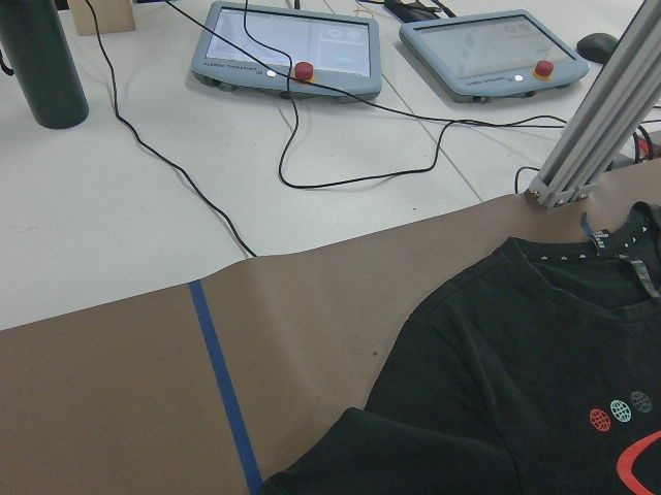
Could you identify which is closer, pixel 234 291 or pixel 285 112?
pixel 234 291

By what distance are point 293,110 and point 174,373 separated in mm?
493

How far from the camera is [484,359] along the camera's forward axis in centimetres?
39.4

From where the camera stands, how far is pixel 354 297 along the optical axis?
16.79 inches

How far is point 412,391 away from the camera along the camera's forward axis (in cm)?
37.8

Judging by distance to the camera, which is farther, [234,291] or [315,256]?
[315,256]

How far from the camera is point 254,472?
0.33 m

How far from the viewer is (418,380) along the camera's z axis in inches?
15.10

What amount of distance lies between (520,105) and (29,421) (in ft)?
2.67

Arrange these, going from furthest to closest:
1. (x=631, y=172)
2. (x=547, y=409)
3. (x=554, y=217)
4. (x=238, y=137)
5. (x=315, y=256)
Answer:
(x=238, y=137)
(x=631, y=172)
(x=554, y=217)
(x=315, y=256)
(x=547, y=409)

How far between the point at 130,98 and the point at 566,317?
0.65 meters

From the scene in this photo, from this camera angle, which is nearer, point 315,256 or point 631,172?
point 315,256

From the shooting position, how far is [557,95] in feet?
2.81

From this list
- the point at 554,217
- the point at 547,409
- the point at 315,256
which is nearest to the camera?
the point at 547,409

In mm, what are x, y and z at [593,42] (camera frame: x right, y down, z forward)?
(518, -411, 944)

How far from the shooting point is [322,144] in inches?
27.76

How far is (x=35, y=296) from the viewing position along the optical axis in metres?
0.50

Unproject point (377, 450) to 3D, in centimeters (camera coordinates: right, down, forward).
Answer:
(3.2, 13.8, 33.2)

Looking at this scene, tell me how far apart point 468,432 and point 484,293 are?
0.13m

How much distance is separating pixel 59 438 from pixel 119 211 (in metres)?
0.32

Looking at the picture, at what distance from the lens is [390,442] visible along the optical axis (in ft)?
1.09

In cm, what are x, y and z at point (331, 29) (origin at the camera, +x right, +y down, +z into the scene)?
(0.0, -38.9, 84.3)

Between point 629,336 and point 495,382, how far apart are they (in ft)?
0.48
